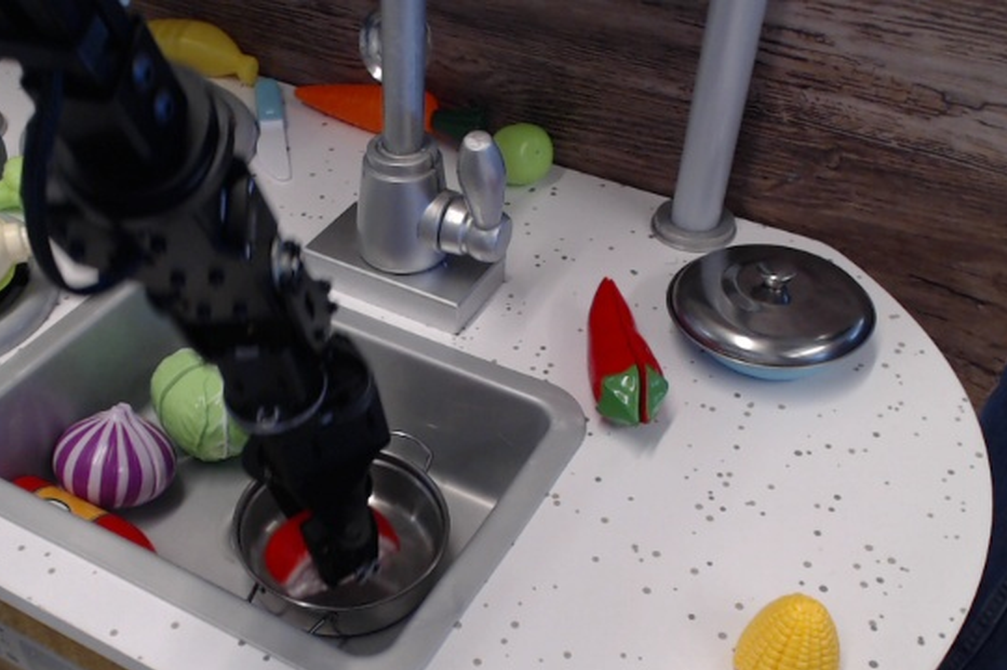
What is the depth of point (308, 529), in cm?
45.5
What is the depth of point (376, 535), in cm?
46.8
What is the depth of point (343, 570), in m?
0.49
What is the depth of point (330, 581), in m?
0.48
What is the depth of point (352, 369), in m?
0.42
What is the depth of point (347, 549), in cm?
45.1
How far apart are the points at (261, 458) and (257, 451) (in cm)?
0.4
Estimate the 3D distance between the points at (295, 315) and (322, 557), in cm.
12.2
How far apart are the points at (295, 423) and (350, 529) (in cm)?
4.9
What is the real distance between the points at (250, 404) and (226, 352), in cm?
3.0
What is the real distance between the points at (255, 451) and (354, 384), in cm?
7.7
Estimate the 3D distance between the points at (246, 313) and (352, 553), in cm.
10.5
